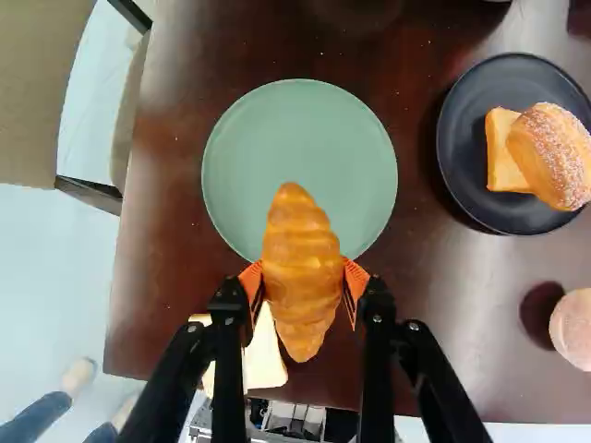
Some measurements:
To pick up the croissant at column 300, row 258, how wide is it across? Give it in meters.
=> 0.058 meters
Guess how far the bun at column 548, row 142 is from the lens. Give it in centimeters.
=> 23.5 centimeters
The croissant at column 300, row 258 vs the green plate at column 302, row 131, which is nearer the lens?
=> the croissant
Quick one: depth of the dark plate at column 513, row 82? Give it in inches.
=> 11.6 inches
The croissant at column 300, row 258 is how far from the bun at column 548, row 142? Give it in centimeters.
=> 31.3 centimeters
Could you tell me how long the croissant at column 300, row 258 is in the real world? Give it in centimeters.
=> 13.7 centimeters
